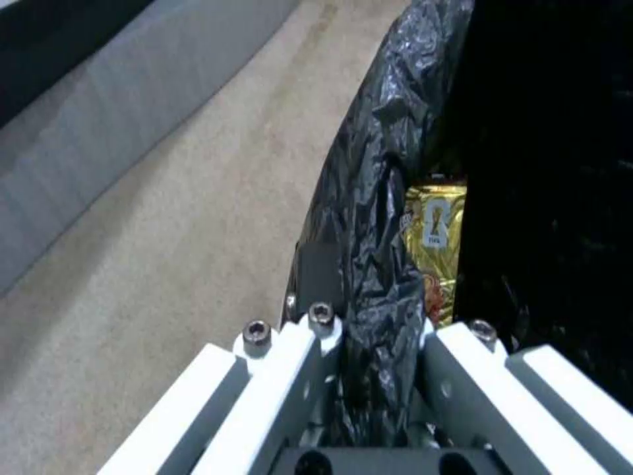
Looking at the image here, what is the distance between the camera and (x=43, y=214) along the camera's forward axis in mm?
508

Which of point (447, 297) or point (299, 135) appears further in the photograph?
point (299, 135)

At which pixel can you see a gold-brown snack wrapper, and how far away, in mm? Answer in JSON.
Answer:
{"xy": [435, 243], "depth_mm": 245}

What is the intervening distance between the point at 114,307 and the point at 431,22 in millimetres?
532

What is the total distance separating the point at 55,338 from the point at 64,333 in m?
0.013

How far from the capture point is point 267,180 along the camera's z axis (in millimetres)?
634

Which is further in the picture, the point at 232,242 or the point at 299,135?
the point at 299,135

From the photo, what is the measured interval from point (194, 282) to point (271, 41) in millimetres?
582

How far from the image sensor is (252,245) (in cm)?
55.9

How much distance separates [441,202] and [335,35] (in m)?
0.785

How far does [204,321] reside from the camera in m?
0.490

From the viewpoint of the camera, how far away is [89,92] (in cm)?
51.1

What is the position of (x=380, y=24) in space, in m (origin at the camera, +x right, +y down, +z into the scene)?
(0.189, -0.473, 0.951)

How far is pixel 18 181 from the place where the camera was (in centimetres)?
45.9

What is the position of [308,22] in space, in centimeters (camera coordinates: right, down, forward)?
(-2.4, -46.8, 93.6)

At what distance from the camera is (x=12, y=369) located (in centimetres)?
44.4

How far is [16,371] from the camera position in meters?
0.442

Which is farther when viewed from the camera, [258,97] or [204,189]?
[258,97]
